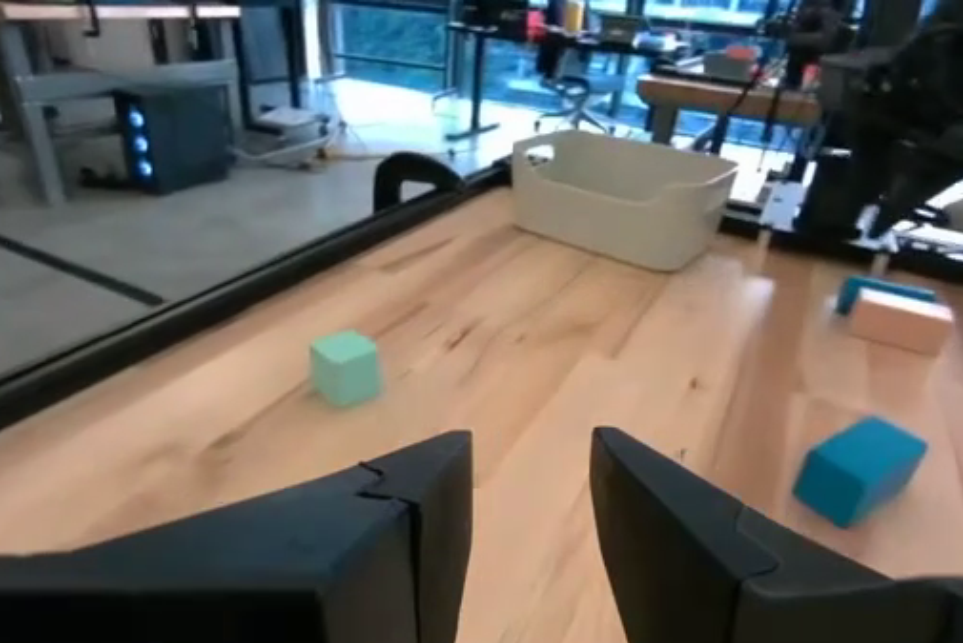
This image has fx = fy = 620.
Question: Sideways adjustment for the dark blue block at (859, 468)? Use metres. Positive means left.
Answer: -0.167

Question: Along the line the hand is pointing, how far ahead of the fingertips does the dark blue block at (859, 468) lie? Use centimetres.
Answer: 15.1

